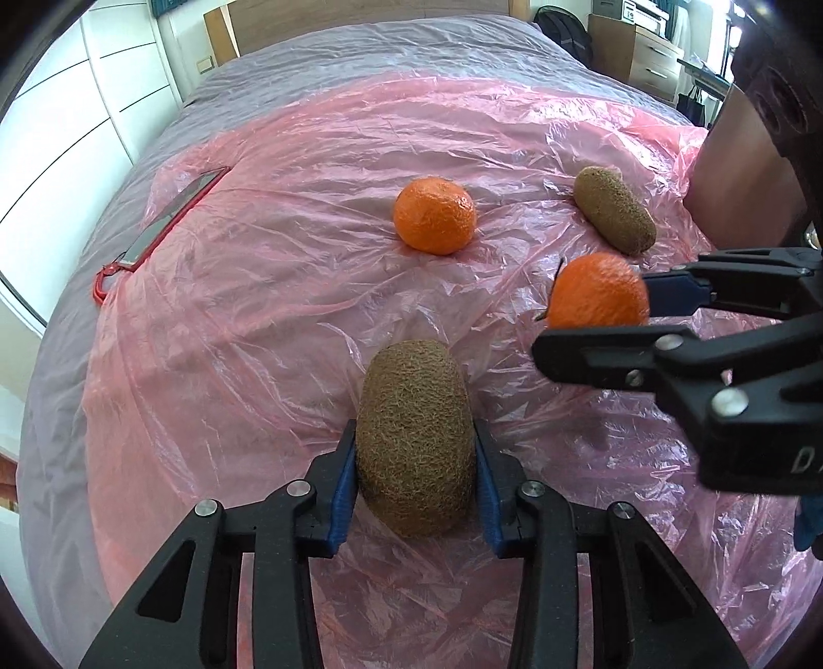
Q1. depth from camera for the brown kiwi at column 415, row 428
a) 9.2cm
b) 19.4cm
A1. a) 9.2cm

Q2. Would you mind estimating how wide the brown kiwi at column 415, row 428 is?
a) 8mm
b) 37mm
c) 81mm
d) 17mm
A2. b) 37mm

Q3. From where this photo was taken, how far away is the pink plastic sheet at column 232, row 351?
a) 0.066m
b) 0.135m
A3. b) 0.135m

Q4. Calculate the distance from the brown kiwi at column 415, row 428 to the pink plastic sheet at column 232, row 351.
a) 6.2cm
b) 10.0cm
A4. b) 10.0cm

